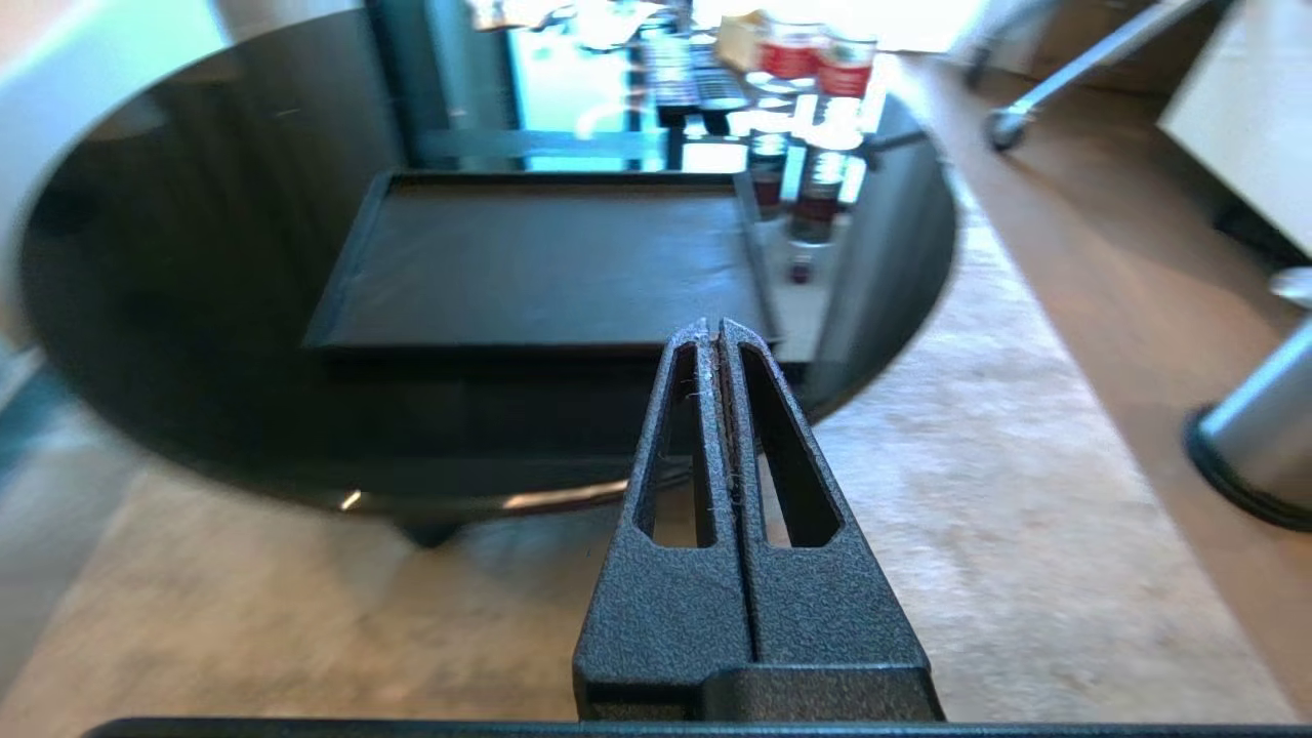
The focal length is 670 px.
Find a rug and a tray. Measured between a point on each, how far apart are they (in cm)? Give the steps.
Rug: pixel (252, 606), depth ≈ 82.5 cm
Tray: pixel (526, 259), depth ≈ 58.8 cm
Gap in the image plane ≈ 54.5 cm
Depth gap = 82.5 - 58.8 = 23.7 cm
Straight-line distance = sqrt(gap in the image plane^2 + depth gap^2) = sqrt(54.5^2 + 23.7^2) = 59.4 cm
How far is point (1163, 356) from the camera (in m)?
1.193
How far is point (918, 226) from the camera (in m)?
0.649
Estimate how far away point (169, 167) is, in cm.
67.7
